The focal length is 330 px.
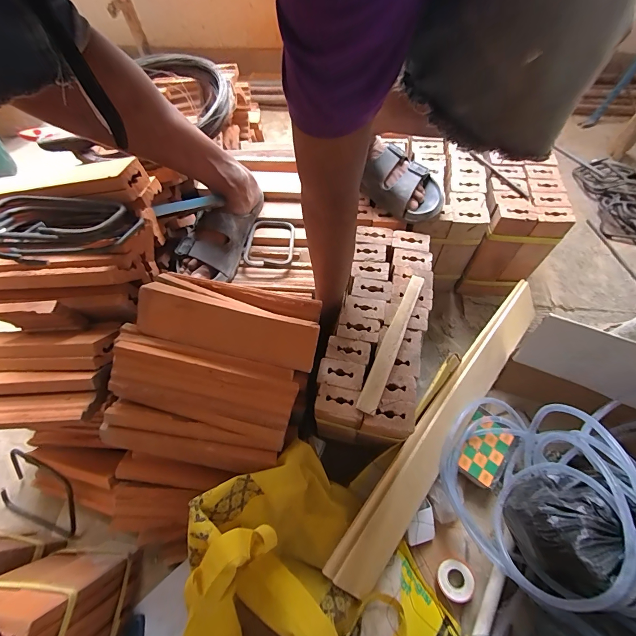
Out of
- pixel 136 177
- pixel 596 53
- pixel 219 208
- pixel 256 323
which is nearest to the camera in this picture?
pixel 596 53

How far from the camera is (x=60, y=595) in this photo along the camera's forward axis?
39.4 centimetres

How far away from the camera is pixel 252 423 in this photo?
0.437 m

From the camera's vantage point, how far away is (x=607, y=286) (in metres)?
0.773

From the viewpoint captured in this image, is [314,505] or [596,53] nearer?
[596,53]

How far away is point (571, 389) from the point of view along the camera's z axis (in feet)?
1.872

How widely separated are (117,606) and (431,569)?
48.6cm

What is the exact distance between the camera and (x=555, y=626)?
1.273 feet

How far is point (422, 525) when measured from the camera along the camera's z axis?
0.545 metres

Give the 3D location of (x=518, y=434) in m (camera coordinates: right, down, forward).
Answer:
(0.345, 0.201, 0.566)

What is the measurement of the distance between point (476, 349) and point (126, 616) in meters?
0.703

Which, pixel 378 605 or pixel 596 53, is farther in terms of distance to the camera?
pixel 378 605

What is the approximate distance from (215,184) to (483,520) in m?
0.715

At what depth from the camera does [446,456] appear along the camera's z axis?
21.35 inches

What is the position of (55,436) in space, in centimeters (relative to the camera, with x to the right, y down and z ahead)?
(-45.3, 20.5, 56.6)

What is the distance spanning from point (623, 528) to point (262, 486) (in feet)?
1.377

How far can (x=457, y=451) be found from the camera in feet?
1.814

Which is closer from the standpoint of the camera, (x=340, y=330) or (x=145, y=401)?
(x=145, y=401)

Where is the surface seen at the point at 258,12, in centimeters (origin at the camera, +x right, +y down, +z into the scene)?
(-21.2, -108.2, 116.3)

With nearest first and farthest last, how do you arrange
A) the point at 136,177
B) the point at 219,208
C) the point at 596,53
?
1. the point at 596,53
2. the point at 136,177
3. the point at 219,208

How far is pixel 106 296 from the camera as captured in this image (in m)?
0.453

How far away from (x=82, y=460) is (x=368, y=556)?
46.5cm

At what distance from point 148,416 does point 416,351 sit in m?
0.379
